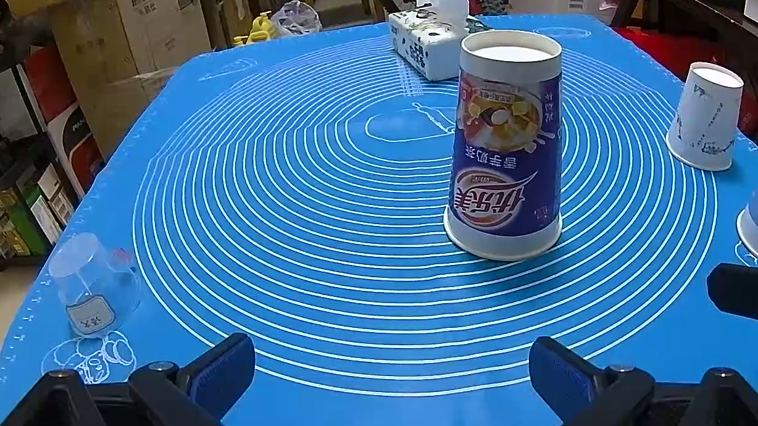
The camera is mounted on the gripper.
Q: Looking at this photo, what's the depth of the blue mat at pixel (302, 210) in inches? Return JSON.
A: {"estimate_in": 13.2}
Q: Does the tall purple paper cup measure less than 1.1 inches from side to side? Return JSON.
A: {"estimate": false}
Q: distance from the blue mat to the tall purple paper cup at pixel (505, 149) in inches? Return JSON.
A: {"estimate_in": 6.4}
